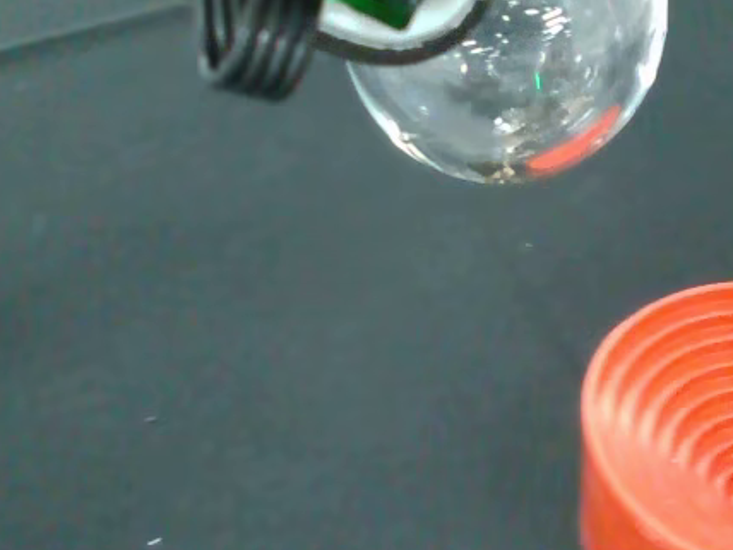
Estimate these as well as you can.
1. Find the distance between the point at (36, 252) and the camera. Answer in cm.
41.4 centimetres
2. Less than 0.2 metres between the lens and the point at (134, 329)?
No
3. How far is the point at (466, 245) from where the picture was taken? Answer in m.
0.400 metres
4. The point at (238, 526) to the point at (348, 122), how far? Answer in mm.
204 millimetres
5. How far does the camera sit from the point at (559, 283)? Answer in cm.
38.2 centimetres
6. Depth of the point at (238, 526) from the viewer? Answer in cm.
31.9 centimetres
